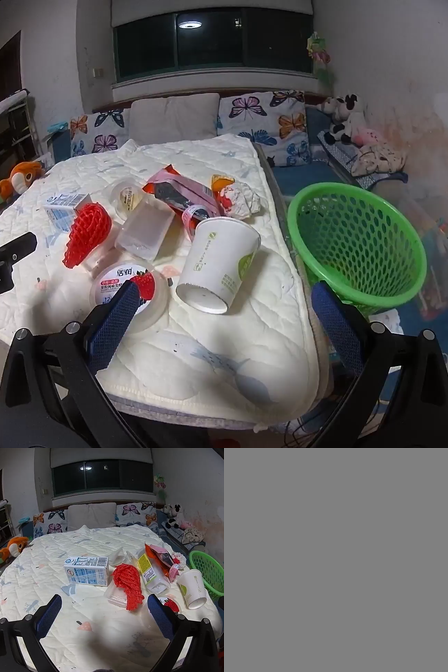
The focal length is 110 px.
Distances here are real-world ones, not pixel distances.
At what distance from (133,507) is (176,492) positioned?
78.9 centimetres

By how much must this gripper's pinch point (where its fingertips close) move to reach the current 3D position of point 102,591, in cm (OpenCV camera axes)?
(-1.1, 3.5, 12.1)

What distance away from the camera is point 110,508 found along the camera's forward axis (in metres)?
1.123

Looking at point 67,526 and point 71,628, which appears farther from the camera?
point 67,526

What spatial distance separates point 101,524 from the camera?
1.144 metres

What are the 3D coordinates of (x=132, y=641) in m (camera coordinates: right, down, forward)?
(0.041, 0.145, 0.147)

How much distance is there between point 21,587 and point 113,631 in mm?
311

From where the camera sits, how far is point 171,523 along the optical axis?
1.174m

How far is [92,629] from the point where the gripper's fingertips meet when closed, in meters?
0.101

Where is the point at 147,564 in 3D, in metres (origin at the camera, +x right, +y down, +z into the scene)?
(0.088, 0.011, 0.253)

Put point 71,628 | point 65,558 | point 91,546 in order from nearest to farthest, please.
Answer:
point 71,628
point 65,558
point 91,546

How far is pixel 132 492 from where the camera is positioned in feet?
5.606

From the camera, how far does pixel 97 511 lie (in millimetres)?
1115

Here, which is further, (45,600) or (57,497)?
(57,497)

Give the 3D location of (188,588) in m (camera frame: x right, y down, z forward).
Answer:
(0.179, 0.062, 0.195)

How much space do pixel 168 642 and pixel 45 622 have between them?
0.207m

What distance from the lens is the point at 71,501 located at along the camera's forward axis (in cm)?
167.4

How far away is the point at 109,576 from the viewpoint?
11.45 inches

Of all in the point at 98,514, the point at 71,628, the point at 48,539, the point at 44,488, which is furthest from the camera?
the point at 44,488

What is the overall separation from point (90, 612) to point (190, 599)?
0.723ft

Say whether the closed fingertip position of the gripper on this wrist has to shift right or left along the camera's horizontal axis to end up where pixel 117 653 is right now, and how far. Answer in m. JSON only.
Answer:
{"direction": "right", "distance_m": 0.024}

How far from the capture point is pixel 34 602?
204mm

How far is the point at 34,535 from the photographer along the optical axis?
1.112m

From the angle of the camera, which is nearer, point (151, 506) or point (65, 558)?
point (65, 558)

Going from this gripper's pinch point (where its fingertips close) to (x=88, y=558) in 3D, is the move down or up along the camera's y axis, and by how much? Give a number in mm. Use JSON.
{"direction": "up", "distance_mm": 45}

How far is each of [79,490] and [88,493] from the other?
23.5 centimetres

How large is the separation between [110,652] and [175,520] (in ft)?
4.776
